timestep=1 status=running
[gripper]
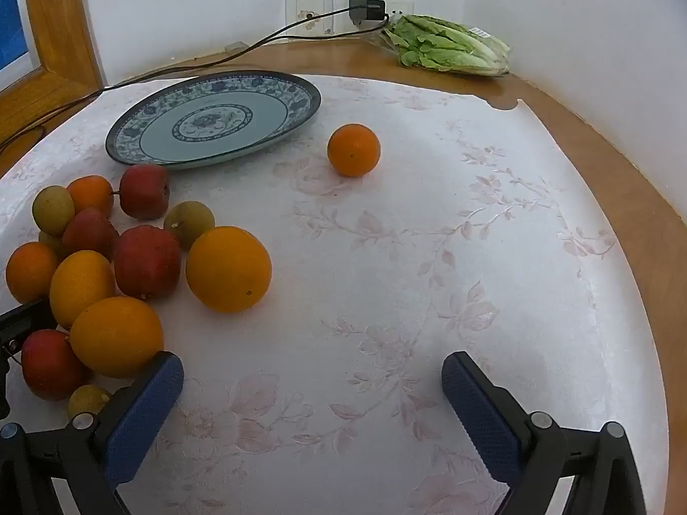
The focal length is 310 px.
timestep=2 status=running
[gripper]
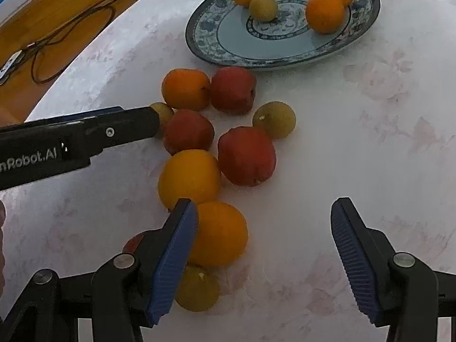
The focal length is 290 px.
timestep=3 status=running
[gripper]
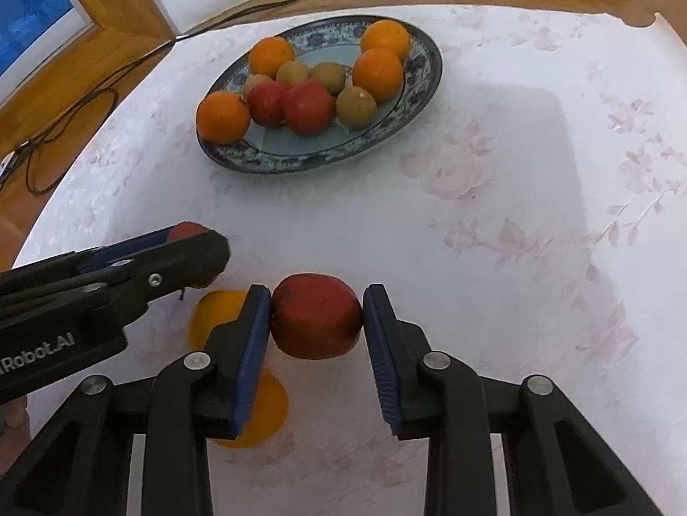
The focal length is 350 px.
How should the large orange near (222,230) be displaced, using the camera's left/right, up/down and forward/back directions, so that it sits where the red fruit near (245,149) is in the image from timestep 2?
10 mm right, 36 mm up, 23 mm forward

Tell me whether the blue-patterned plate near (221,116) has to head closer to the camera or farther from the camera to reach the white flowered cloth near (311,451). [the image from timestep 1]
closer

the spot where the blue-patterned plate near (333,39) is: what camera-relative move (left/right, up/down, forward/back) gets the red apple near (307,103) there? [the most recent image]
18 mm right, 83 mm up, 80 mm forward

